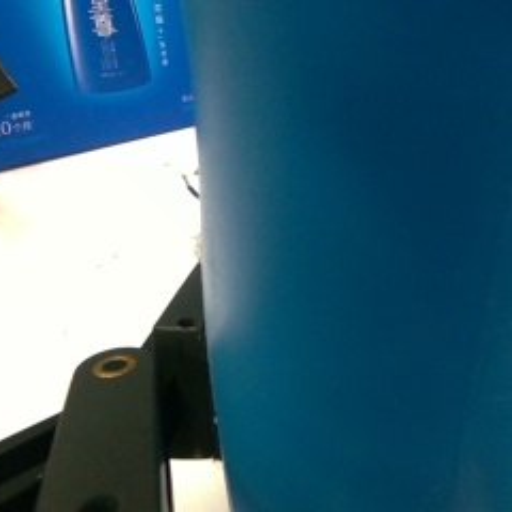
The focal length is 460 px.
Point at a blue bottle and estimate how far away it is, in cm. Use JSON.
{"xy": [109, 58], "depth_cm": 38.6}
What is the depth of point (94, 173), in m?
0.355
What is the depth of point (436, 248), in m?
0.044
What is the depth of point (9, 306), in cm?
20.9
